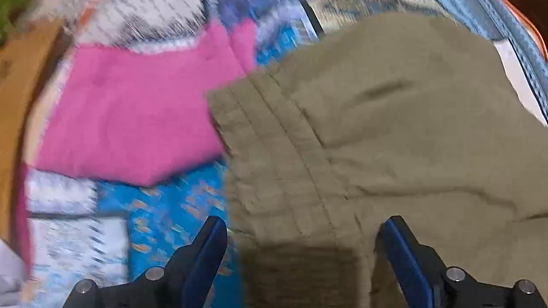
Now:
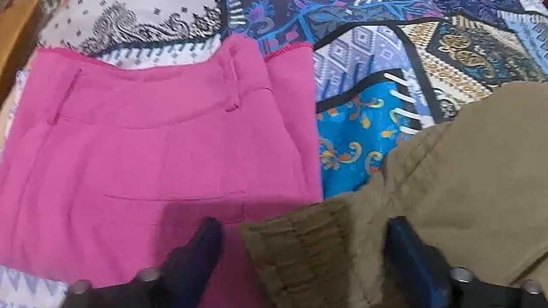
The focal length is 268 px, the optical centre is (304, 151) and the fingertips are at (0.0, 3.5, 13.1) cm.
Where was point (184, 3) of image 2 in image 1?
[179, 12]
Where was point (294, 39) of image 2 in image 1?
[247, 20]
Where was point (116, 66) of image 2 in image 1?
[138, 53]
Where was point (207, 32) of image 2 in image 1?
[196, 30]
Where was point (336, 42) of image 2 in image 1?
[268, 16]
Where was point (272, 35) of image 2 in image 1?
[235, 22]
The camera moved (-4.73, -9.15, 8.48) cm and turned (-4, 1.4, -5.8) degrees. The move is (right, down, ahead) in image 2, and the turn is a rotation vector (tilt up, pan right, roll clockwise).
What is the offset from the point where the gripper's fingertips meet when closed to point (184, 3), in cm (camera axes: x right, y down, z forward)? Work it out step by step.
Same point in image 1: (179, 12)
Lens distortion: too large to triangulate
Estimated depth ~ 19.8 cm
Right of the camera ~ -11.0 cm
Down from the camera ~ -13.5 cm
Offset = (right, down, depth) - fingertips = (-11.0, -13.5, 19.8) - (0.0, 3.5, 13.1) = (-11.0, -17.0, 6.7) cm
Between the fingers? no
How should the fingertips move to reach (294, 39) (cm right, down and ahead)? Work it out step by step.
Same point in image 1: (247, 20)
Lens distortion: too large to triangulate
Estimated depth ~ 16.8 cm
Right of the camera ~ -0.7 cm
Down from the camera ~ -7.5 cm
Offset = (right, down, depth) - fingertips = (-0.7, -7.5, 16.8) - (0.0, 3.5, 13.1) = (-0.7, -11.0, 3.7) cm
Between the fingers? no
